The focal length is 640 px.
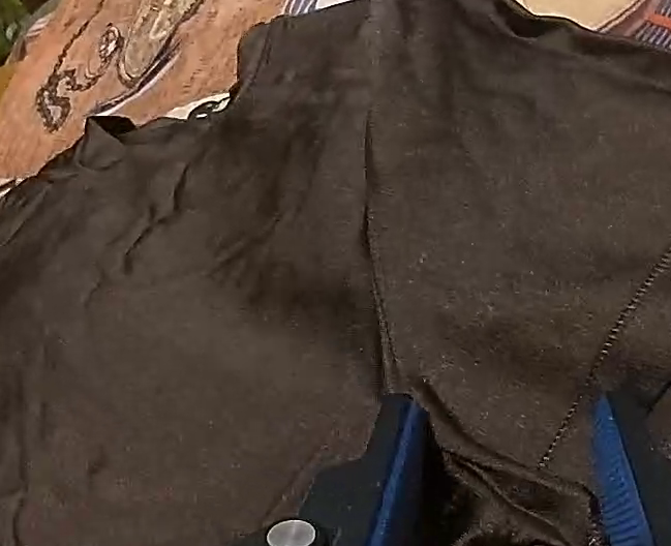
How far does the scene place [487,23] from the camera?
169mm

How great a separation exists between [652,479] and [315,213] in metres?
0.118

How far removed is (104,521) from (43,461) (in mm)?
37

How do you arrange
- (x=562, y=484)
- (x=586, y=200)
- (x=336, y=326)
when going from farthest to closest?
(x=336, y=326), (x=586, y=200), (x=562, y=484)

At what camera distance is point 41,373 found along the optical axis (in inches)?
7.74

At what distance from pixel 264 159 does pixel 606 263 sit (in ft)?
0.406

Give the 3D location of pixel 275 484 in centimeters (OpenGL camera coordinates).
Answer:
(-1.5, -4.6, -13.7)

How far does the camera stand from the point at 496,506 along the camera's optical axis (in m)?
0.111

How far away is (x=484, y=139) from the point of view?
154 millimetres

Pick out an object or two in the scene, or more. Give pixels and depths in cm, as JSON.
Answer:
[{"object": "brown T-shirt", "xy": [212, 300], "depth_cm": 18.1}]

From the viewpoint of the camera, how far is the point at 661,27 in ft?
0.786

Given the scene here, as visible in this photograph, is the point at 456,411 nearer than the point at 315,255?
Yes

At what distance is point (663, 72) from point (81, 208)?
24.4 centimetres

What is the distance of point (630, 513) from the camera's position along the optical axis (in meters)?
0.081

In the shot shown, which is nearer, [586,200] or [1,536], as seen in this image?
[586,200]

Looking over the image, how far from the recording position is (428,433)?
0.378 ft

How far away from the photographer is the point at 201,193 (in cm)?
22.9

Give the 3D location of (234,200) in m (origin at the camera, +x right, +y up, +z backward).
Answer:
(-0.034, 0.024, -0.210)
